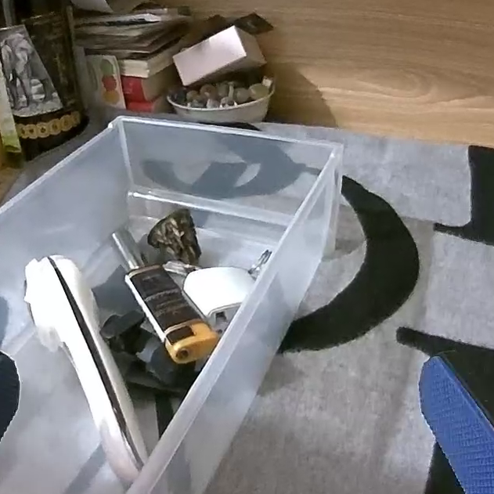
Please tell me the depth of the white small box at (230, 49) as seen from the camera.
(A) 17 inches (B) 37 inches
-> A
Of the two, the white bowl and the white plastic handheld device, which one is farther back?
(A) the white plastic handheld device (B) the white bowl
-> B
